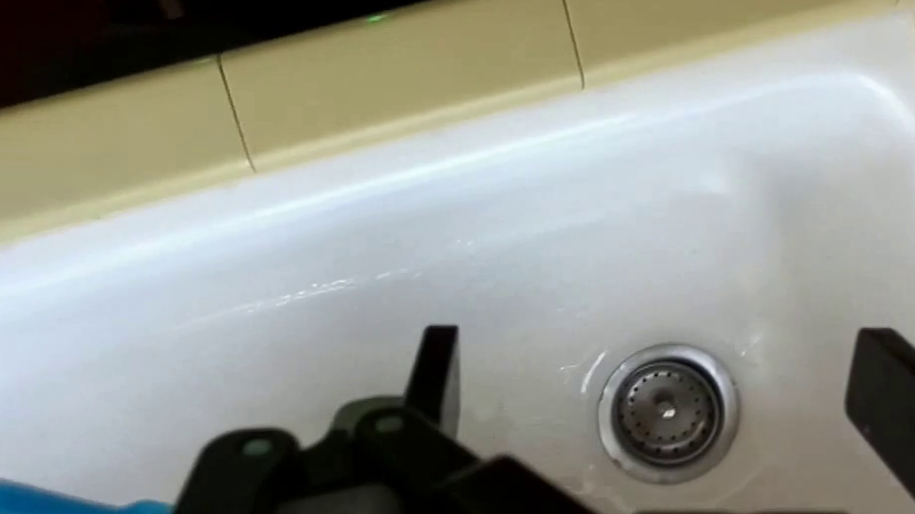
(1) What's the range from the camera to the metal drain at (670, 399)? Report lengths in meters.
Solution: around 0.571 metres
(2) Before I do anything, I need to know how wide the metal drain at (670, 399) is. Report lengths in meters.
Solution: around 0.109 metres
